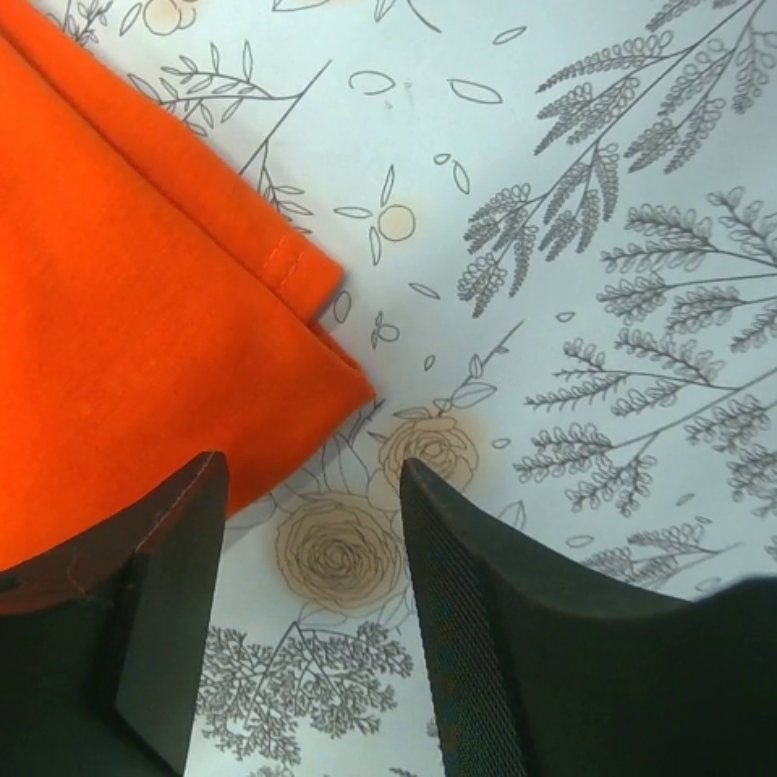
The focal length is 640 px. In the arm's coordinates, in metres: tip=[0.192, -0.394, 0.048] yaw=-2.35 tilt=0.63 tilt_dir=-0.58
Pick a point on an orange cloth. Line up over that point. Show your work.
Orange cloth: at (59, 306)
Going straight down, the gripper lands at: (319, 443)
Gap right in the picture ≈ -0.063 m
Gap up in the picture ≈ 0.036 m
Picture right, in the arm's axes = (cos(yaw), sin(yaw)) = (cos(-2.35), sin(-2.35)) = (-0.703, -0.711)
Picture up, in the arm's axes = (-sin(yaw), cos(yaw)) = (0.711, -0.703)
Move = gap right × picture right + gap up × picture up = -0.063 × (-0.703, -0.711) + 0.036 × (0.711, -0.703) = (0.070, 0.019) m
Target = tip + move = (0.192, -0.394) + (0.070, 0.019) = (0.262, -0.375) m
Length of the move = √(0.070² + 0.019²) = 0.073 m
Lined up to begin with (within 0.02 m)? 0.073 ≥ 0.02, so no
